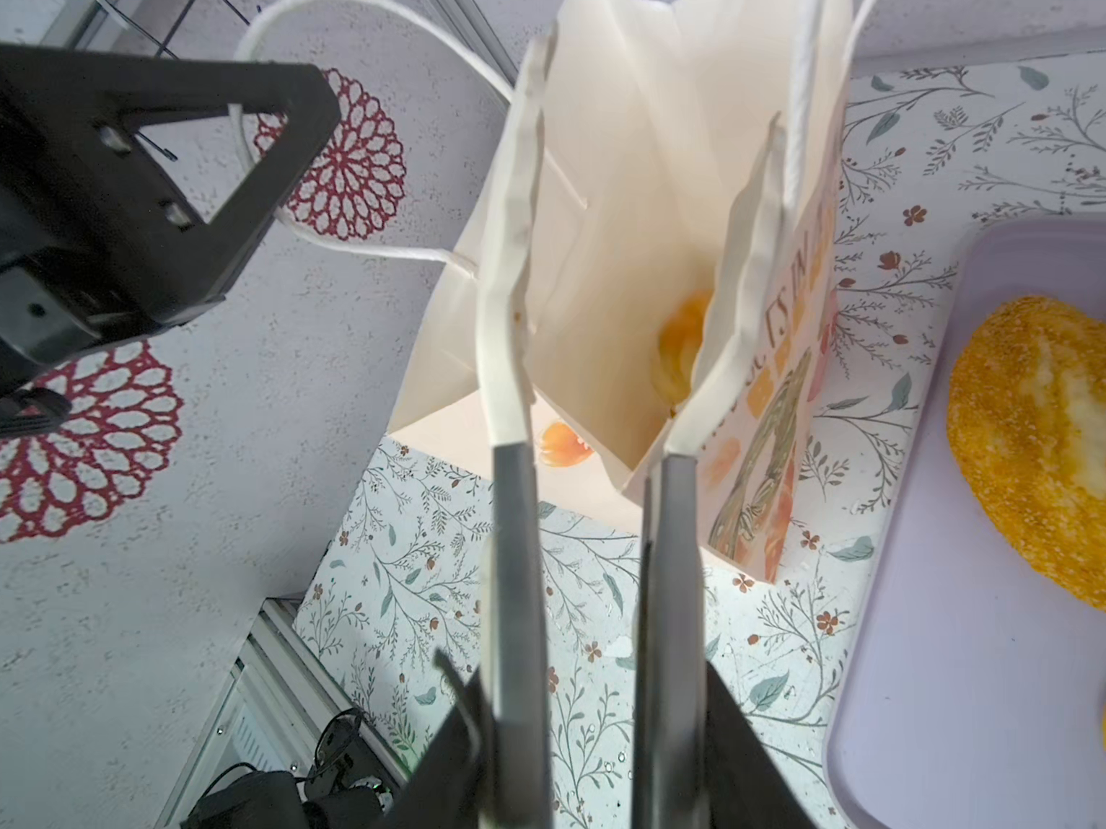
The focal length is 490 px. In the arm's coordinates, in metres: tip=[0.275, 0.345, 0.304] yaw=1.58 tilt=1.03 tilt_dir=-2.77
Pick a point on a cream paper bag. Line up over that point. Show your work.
Cream paper bag: pixel (667, 86)
Going straight down, the gripper lands at: (819, 673)
Offset right in the image ≈ 0.014 m (as if seen from straight overhead; perspective puts the point's pixel left of the landing spot)
Offset up in the image ≈ 0.234 m
Image right, in the arm's axes = (cos(yaw), sin(yaw)) = (cos(1.58), sin(1.58)) = (-0.009, 1.000)
Image up, in the arm's axes = (-sin(yaw), cos(yaw)) = (-1.000, -0.009)
Move = offset right · image right + offset up · image up = 0.014 · (-0.009, 1.000) + 0.234 · (-1.000, -0.009) = (-0.234, 0.012) m
Goal = tip + move = (0.275, 0.345) + (-0.234, 0.012) = (0.041, 0.357) m
Length of the move = √((-0.234)² + 0.012²) = 0.234 m
Lined up before moving (within 0.02 m)? 0.234 ≥ 0.02, so no
